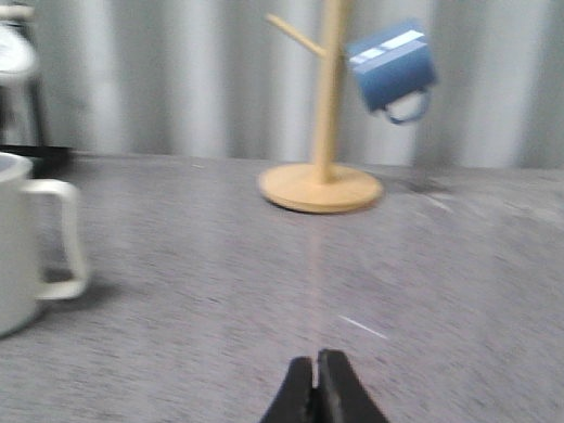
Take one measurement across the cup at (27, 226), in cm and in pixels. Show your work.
Actual size ~ 9.8 cm
Opposite edges: (27, 159), (27, 322)
Apparent size = 322 - 159 = 163 px
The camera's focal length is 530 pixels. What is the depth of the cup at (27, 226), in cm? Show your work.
Depth = focal length * actual size / apparent size = 530 * 9.8 / 163 = 31.9 cm
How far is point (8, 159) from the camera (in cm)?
32.1
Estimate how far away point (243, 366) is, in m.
0.29
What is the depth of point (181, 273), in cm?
39.4
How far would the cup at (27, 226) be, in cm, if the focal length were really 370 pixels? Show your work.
Depth = focal length * actual size / apparent size = 370 * 9.8 / 163 = 22.2 cm
